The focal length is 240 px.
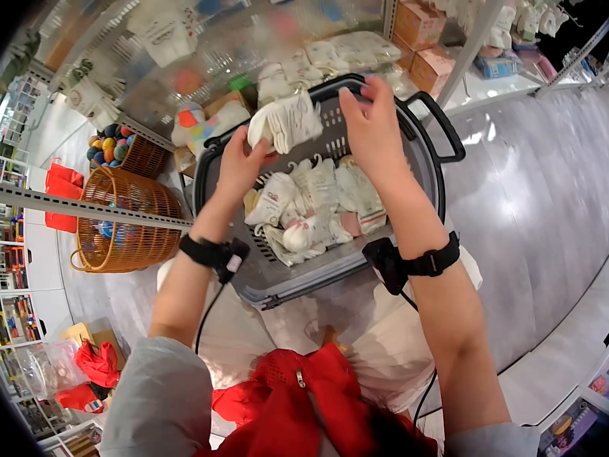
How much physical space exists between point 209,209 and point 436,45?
2.754ft

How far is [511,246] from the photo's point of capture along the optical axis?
0.641 metres

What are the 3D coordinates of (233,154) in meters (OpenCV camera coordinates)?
(-0.098, -0.101, 0.301)

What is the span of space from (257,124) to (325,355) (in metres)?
0.367

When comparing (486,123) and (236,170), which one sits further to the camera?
(486,123)

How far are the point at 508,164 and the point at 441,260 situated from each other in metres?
0.916

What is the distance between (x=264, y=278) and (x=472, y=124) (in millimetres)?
991

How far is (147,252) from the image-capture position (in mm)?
601

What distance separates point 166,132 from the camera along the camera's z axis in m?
0.671

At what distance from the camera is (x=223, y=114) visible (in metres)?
0.535

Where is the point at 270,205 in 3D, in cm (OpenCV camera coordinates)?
(-9.6, -6.5, 66.0)

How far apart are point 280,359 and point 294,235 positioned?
34.6 cm

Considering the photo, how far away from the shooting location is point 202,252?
294 millimetres

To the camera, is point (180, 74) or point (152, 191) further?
point (152, 191)

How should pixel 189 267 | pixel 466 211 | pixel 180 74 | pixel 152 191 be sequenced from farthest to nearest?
pixel 466 211, pixel 152 191, pixel 180 74, pixel 189 267

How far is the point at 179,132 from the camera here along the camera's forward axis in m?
0.567

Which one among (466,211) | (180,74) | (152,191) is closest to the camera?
(180,74)

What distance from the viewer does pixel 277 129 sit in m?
0.304

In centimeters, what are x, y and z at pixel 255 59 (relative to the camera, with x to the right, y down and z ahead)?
(-18.2, -59.0, 65.6)

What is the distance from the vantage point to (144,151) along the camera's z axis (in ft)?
2.151

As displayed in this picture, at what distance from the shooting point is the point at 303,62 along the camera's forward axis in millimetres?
519

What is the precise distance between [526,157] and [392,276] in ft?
3.416

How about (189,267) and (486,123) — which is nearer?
(189,267)
